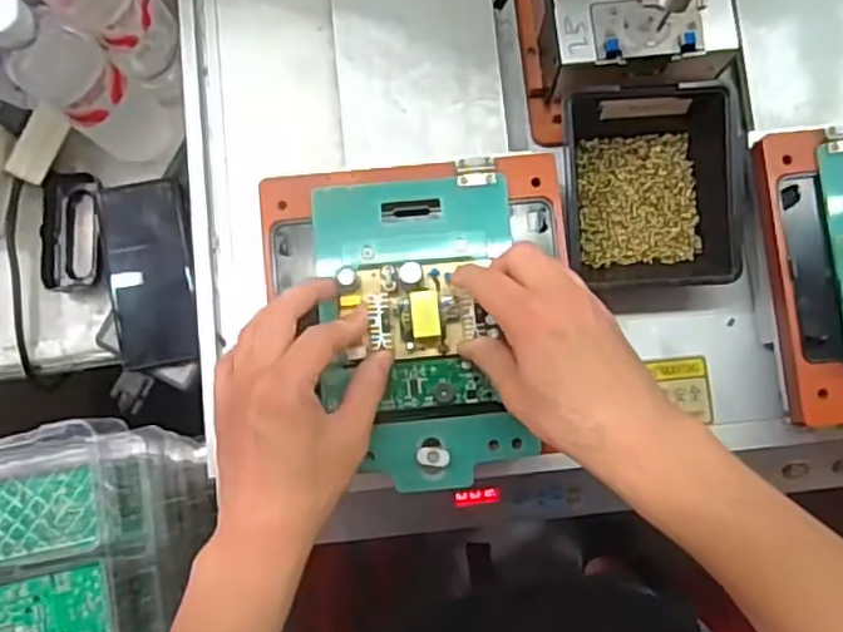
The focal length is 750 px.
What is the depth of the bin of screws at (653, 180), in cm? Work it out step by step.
Endpoints: (654, 87), (654, 285)
True size ≈ 14.2 cm
Size in pixels = 285 - 87 = 198 px
Depth = focal length * true size / size in pixels = 750 * 14.2 / 198 = 53.8 cm
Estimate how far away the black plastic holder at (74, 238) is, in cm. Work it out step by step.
Endpoints: (69, 172), (68, 292)
True size ≈ 11.0 cm
Size in pixels = sqrt((69 - 68)^2 + (292 - 172)^2) = 120 px
Depth = focal length * true size / size in pixels = 750 * 11.0 / 120 = 68.8 cm
